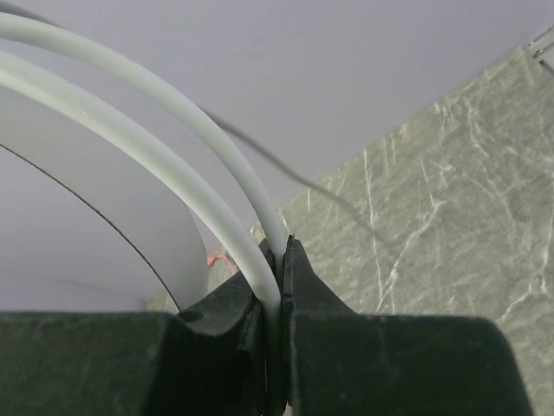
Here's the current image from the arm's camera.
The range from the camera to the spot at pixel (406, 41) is 58.7 cm.
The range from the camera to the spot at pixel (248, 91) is 61.6 cm.
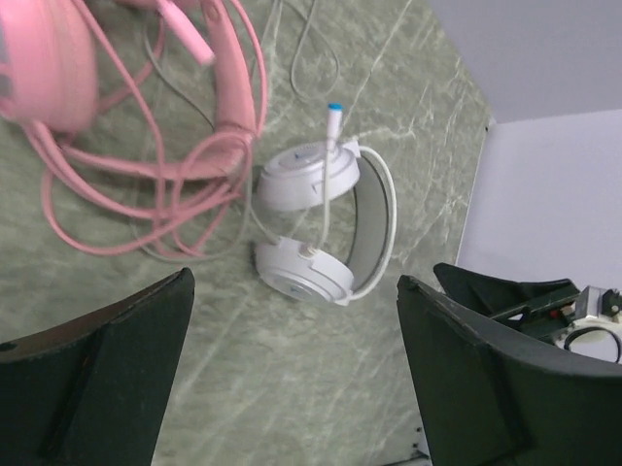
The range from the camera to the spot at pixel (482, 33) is 60.9 cm.
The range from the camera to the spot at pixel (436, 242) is 66.9 cm.
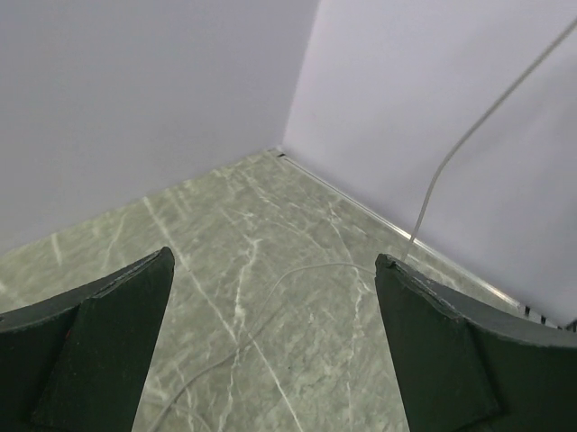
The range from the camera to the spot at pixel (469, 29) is 56.6 cm.
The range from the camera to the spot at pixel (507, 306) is 63.2 cm.
